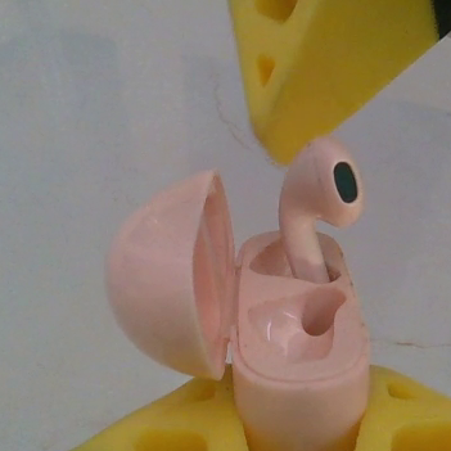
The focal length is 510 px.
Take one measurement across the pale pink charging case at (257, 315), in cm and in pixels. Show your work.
Physical span: about 4.4 cm
Edge pixels: (147, 204), (360, 418)
Span in the image = sqrt((360 - 147)^2 + (418 - 204)^2) = 302 px
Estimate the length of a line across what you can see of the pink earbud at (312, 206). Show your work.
Physical span: about 1.4 cm
Edge pixels: (281, 196), (354, 221)
Span in the image = sqrt((354 - 281)^2 + (221 - 196)^2) = 77 px
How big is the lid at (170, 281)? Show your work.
Physical span: about 2.8 cm
Edge pixels: (170, 188), (170, 366)
Span in the image = 366 - 188 = 178 px
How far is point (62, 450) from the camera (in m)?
0.203
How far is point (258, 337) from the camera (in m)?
0.074
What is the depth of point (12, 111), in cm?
38.5
